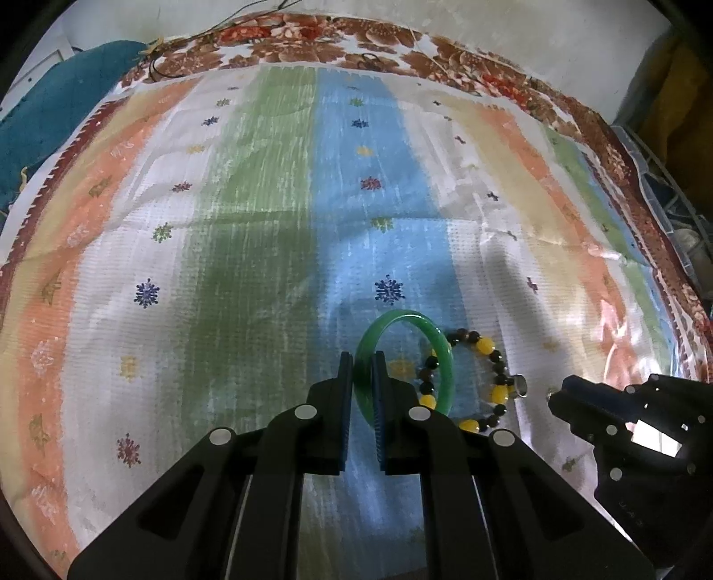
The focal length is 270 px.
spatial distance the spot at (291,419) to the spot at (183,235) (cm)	18.8
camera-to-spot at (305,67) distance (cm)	36.5
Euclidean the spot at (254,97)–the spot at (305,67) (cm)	16.2
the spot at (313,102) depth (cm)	30.1
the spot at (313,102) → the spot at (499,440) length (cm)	39.9
